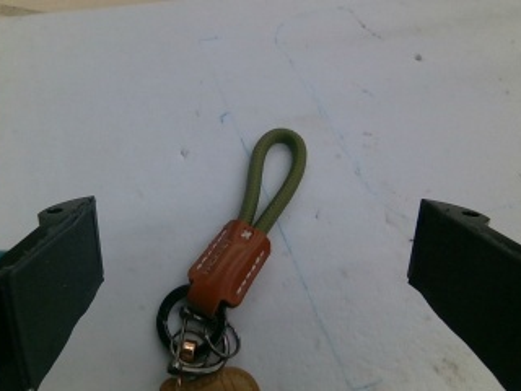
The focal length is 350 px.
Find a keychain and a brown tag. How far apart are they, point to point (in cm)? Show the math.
Keychain: at (204, 344), depth ≈ 13.3 cm
Brown tag: at (223, 272), depth ≈ 14.1 cm
Gap across the image ≈ 2.6 cm
Depth gap = 14.1 - 13.3 = 0.8 cm
Straight-line distance = sqrt(gap across the image^2 + depth gap^2) = sqrt(2.6^2 + 0.8^2) = 2.7 cm
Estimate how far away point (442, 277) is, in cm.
8.8
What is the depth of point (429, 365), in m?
0.142
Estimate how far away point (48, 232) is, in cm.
7.4
